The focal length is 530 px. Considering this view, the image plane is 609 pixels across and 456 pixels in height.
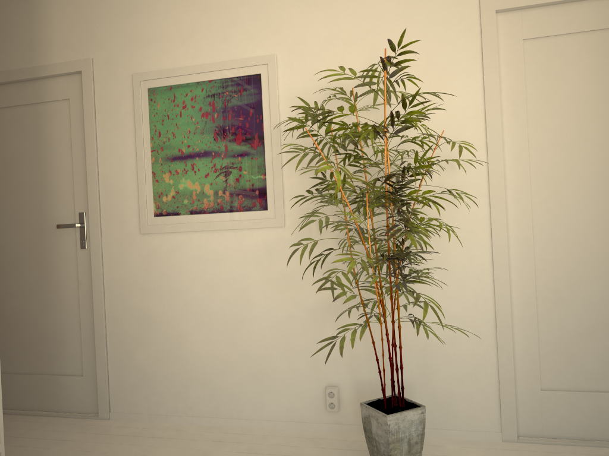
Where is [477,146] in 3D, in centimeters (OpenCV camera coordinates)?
(80, -36, 243)

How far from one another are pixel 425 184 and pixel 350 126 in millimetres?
456

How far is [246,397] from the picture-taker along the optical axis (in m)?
2.74

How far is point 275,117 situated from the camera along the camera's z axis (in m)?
2.66

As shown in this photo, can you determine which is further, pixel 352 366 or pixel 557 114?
pixel 352 366

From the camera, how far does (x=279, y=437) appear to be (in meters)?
2.59

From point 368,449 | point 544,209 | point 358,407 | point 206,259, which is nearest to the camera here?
point 368,449

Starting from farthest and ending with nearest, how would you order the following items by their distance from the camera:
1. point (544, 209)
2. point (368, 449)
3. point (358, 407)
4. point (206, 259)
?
point (206, 259) → point (358, 407) → point (544, 209) → point (368, 449)

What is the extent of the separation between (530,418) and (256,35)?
2273 mm

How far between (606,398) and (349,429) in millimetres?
1168

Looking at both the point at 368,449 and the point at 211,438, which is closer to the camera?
the point at 368,449

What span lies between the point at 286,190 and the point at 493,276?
42.1 inches

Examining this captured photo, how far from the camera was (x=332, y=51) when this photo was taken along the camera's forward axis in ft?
8.53

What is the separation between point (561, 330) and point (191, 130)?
2049 mm

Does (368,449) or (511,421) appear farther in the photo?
(511,421)

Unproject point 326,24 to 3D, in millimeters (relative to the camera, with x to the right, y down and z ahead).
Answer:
(110, -988, 2608)

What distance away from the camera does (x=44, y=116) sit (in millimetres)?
3089

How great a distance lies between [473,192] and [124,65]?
197 cm

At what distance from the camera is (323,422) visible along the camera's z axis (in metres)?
2.63

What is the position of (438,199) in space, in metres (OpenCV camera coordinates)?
(0.63, -0.11, 2.48)

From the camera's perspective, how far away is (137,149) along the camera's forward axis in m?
2.87

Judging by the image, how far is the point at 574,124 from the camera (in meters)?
2.36

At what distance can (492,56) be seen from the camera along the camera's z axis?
2.40m
